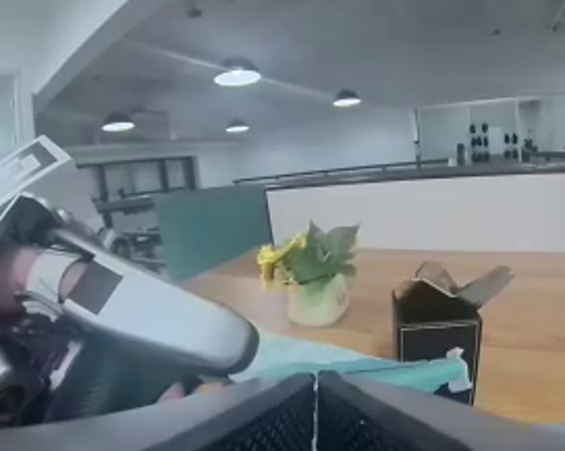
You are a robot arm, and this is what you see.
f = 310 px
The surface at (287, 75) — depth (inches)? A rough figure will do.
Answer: ~199 in
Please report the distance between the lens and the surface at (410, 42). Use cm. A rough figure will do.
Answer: ~439 cm
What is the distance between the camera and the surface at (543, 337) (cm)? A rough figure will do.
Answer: ~36 cm
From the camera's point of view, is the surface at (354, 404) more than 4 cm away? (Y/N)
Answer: Y
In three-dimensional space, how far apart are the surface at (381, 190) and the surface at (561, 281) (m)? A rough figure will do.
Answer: ~0.54 m
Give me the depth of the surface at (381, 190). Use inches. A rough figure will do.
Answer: ~36 in
